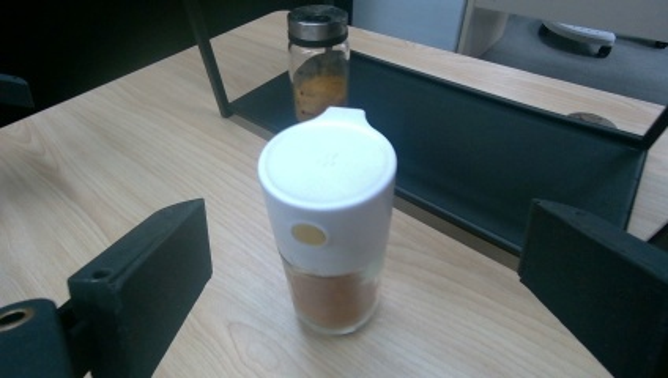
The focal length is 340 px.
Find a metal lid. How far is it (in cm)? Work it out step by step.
Pixel: (315, 21)
Opposite edges: (289, 25), (345, 25)
Apparent size = 345 - 289 = 56 px
Actual size: about 4.9 cm
Depth = focal length * actual size / apparent size = 340 * 4.9 / 56 = 29.8 cm
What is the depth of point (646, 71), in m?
1.69
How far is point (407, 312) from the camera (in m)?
0.22
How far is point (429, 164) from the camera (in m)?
0.31
